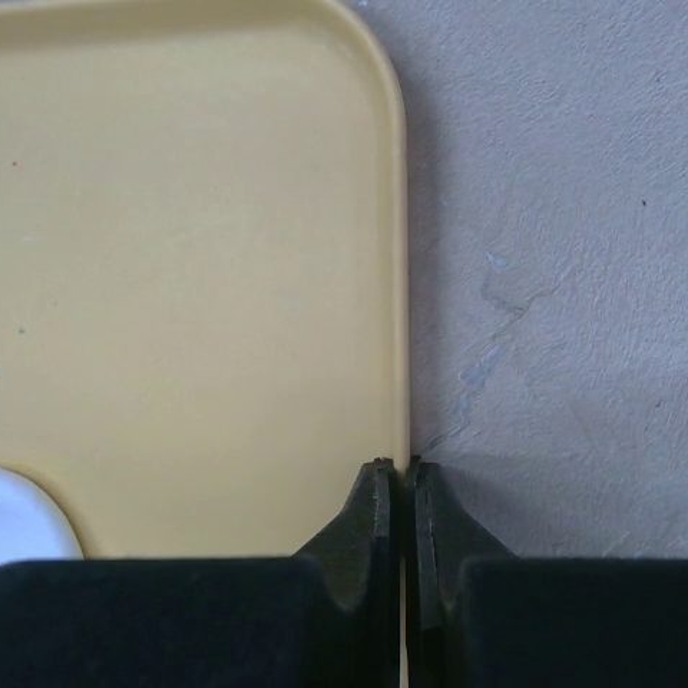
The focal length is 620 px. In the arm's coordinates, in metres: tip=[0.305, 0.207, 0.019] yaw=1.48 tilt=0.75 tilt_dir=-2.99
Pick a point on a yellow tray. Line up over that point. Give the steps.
Yellow tray: at (101, 235)
Spot straight below the gripper: (411, 456)
Gap right in the picture ≈ -0.082 m
Gap up in the picture ≈ 0.055 m
Picture right, in the arm's axes = (cos(yaw), sin(yaw)) = (cos(1.48), sin(1.48)) = (0.091, 0.996)
Picture up, in the arm's axes = (-sin(yaw), cos(yaw)) = (-0.996, 0.091)
Move = gap right · picture right + gap up · picture up = -0.082 · (0.091, 0.996) + 0.055 · (-0.996, 0.091) = (-0.062, -0.077) m
Goal = tip + move = (0.305, 0.207) + (-0.062, -0.077) = (0.243, 0.130) m
Length of the move = √((-0.062)² + (-0.077)²) = 0.099 m
Lined up already (within 0.02 m)? 0.099 ≥ 0.02, so no
